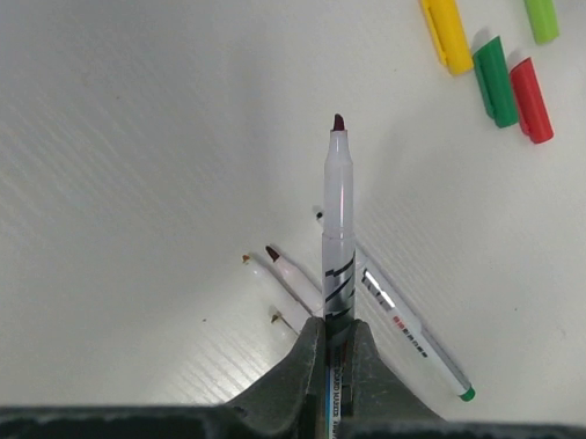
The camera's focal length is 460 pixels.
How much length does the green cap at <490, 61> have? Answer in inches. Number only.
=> 1.6
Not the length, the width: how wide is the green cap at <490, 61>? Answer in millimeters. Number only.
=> 14
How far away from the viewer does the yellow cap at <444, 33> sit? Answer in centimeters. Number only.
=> 20.7
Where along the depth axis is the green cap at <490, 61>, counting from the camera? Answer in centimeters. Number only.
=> 21.6
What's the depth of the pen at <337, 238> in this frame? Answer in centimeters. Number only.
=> 12.8
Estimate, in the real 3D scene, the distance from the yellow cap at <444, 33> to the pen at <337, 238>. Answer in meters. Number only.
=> 0.135
